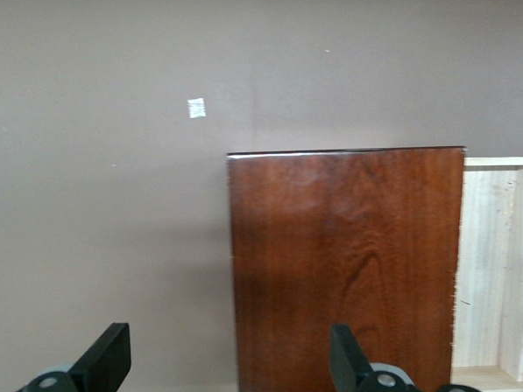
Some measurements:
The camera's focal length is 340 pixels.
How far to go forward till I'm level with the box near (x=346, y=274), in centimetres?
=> 21.2 centimetres
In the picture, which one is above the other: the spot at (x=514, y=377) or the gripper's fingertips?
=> the gripper's fingertips
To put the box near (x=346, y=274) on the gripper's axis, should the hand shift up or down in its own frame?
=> down
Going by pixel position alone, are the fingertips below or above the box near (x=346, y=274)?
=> below
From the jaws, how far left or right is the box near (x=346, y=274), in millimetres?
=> right by 115 millimetres
